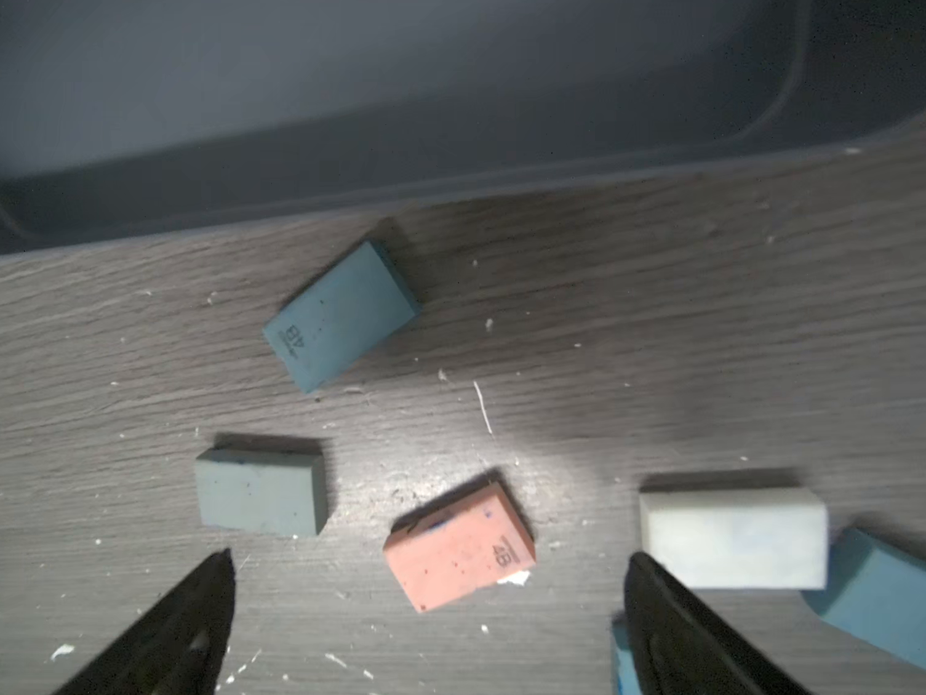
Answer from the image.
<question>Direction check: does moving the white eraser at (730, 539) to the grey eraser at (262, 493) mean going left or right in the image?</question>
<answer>left</answer>
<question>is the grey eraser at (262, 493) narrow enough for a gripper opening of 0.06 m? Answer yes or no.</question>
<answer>Yes.</answer>
